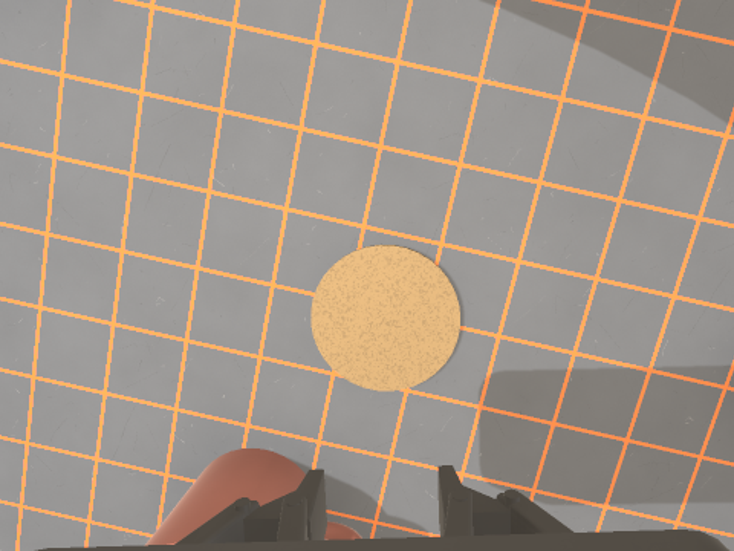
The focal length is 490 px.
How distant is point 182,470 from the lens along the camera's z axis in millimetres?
319

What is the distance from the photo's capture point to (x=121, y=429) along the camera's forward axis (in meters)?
0.32

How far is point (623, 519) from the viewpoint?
11.49 inches

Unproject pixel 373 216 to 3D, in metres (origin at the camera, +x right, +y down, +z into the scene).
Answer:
(0.005, -0.033, 0.278)

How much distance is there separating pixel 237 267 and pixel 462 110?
0.508 feet

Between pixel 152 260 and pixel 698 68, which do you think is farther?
pixel 152 260

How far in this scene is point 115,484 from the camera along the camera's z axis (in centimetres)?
32.5

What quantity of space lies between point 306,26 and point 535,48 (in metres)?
0.12

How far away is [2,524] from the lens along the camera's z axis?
1.113ft

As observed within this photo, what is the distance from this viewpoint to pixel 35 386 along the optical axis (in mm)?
319

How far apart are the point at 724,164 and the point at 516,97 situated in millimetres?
118

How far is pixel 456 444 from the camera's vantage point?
29.6 cm

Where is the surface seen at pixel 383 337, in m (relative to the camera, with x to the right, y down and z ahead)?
(0.010, 0.036, 0.285)

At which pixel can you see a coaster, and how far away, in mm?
[386,317], 283 mm

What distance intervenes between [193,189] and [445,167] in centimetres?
14.4

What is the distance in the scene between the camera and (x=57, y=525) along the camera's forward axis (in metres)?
0.34
